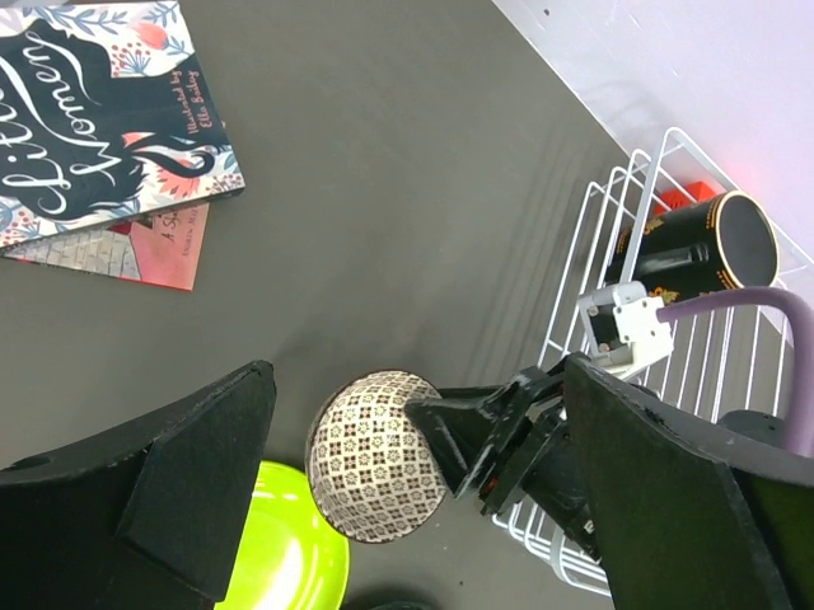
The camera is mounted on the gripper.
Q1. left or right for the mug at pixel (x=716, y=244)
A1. right

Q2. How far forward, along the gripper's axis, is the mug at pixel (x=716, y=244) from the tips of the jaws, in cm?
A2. 24.3

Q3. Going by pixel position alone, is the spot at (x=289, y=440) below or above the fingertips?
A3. Below

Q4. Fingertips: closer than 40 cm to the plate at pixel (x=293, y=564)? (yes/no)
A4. Yes

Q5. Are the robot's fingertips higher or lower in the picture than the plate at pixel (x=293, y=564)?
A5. Higher

